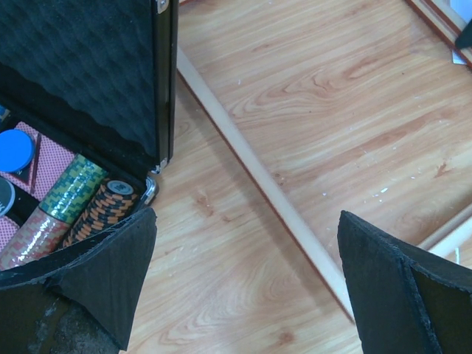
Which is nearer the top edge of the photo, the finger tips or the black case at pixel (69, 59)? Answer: the black case at pixel (69, 59)
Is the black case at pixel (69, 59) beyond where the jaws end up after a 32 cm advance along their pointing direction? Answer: no
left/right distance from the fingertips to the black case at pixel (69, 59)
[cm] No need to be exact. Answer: left: 16
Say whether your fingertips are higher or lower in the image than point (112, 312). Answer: higher
